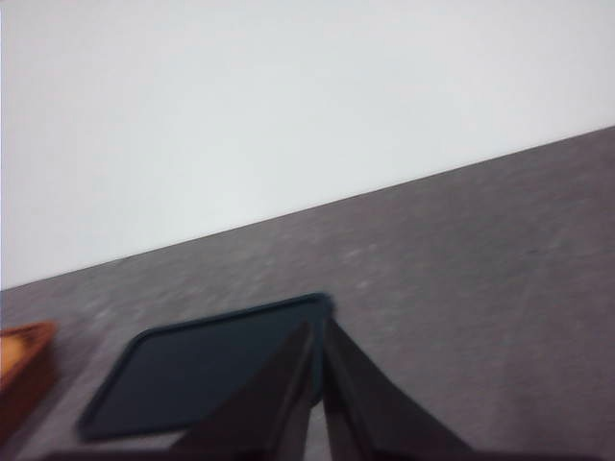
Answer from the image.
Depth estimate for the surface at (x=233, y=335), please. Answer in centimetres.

49.9 centimetres

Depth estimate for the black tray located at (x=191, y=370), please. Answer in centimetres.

46.5 centimetres

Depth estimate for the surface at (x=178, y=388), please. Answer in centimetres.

44.6 centimetres

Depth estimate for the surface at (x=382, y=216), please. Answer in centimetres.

65.3 centimetres

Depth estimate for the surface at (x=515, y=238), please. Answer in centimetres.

49.7 centimetres

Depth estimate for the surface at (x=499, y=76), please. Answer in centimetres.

65.8 centimetres

